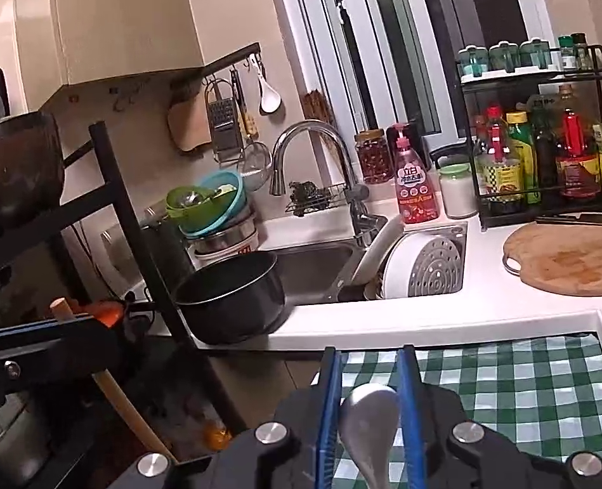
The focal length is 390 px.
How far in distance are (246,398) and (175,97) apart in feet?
3.44

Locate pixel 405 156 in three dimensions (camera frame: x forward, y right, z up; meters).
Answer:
(1.011, 0.278, 0.240)

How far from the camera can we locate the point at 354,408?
0.353 ft

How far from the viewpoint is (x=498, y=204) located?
854 millimetres

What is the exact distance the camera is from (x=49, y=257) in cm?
88.0

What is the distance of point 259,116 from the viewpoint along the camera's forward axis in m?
1.21

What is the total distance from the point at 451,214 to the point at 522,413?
2.235 ft

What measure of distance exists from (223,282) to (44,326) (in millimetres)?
767

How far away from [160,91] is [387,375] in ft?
4.02

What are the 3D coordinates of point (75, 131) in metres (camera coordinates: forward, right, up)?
(0.990, -0.684, 0.336)

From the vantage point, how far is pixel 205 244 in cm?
121.4

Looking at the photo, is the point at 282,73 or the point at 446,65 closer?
the point at 446,65

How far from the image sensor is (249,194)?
4.329 ft

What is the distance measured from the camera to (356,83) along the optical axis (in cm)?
117.6

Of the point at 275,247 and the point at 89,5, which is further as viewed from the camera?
the point at 275,247

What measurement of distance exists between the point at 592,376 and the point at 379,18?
1101 millimetres

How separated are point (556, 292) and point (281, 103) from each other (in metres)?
0.95

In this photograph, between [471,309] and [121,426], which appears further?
[121,426]

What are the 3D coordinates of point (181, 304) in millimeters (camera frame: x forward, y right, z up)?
(700, -227, -107)

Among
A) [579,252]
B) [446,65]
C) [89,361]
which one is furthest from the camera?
[446,65]

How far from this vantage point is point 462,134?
106.1 centimetres

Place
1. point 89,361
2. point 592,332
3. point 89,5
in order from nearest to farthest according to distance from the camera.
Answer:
1. point 89,361
2. point 592,332
3. point 89,5

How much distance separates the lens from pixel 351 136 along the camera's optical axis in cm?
124.7
